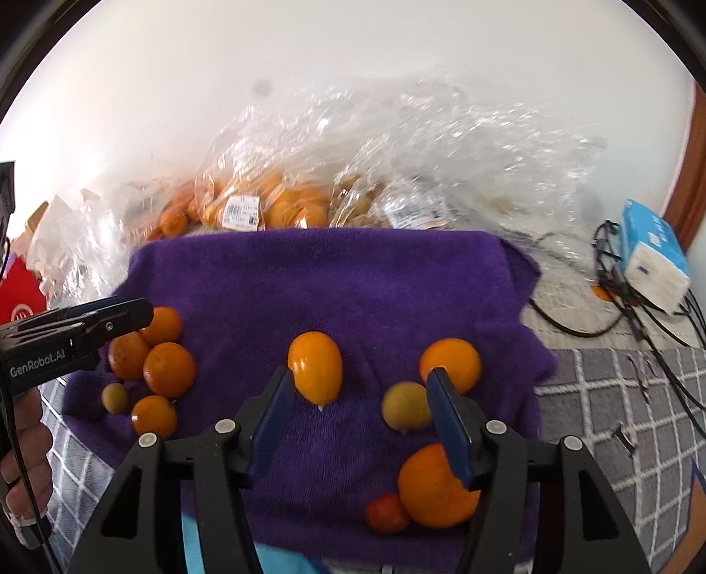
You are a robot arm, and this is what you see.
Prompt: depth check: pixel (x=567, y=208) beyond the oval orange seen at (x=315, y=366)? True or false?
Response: true

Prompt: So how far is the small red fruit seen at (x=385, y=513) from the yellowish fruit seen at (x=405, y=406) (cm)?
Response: about 5.6 cm

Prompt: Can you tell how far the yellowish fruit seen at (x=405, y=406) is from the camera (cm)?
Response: about 12.8 cm

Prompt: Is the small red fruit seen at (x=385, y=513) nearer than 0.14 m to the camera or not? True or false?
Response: true

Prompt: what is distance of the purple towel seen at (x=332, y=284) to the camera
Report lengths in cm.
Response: about 21.4 cm

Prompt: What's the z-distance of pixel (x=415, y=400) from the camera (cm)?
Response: about 12.8 cm

